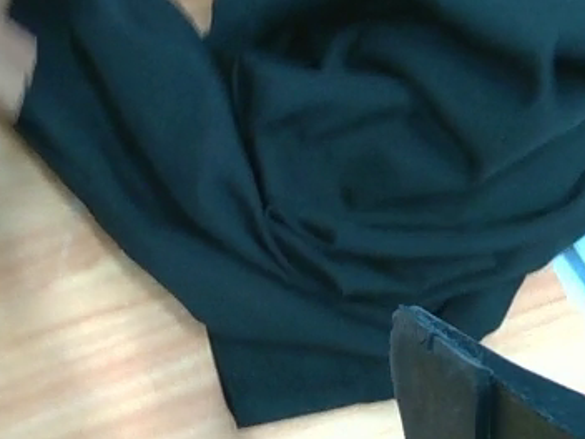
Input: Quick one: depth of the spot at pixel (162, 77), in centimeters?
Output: Close to 29 cm.
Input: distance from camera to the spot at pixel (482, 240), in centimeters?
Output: It's about 27 cm away.
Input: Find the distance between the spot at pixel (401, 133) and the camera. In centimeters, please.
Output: Approximately 27 cm.
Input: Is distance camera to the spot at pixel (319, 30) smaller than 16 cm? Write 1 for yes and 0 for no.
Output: 0
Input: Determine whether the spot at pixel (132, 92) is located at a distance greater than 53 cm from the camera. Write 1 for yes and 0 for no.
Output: 0
